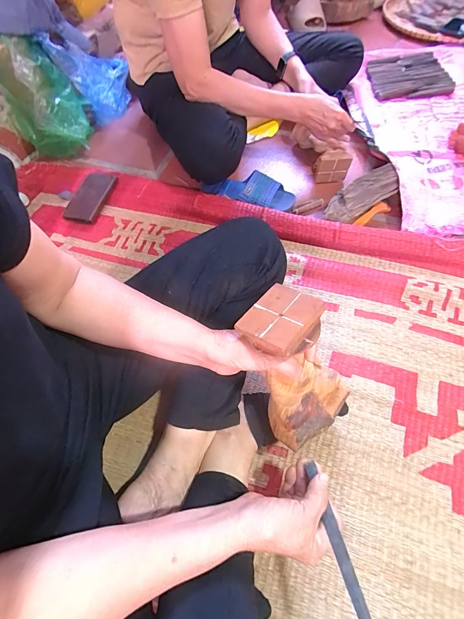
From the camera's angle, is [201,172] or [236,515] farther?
[201,172]

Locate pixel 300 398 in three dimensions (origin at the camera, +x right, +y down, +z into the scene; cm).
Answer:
(8.5, 11.1, 37.9)

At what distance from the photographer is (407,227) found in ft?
2.04

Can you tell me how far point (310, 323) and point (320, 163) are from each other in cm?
49.7

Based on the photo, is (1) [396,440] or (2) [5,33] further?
(2) [5,33]

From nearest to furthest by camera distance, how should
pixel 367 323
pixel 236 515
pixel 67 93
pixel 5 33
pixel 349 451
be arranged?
pixel 236 515 → pixel 349 451 → pixel 367 323 → pixel 5 33 → pixel 67 93

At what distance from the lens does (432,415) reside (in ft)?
1.55

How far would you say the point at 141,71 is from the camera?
0.74 m

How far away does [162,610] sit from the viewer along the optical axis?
27.4cm

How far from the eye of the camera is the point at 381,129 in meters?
0.82

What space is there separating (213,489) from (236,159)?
0.58m

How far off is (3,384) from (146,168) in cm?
72.1

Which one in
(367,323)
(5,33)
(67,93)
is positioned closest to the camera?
(367,323)

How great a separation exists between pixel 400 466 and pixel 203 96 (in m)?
0.77

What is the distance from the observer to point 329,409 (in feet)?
1.29

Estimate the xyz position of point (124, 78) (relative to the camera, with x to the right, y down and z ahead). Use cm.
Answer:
(-28.5, -61.1, 80.5)

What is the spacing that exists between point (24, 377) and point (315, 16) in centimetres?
141.9

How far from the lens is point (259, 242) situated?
38.7cm

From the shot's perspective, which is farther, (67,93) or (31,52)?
(67,93)

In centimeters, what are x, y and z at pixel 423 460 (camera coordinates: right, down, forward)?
(27.9, 22.0, 44.4)

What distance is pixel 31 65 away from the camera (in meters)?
0.64

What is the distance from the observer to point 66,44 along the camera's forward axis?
69.0cm

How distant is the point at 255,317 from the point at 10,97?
820 mm
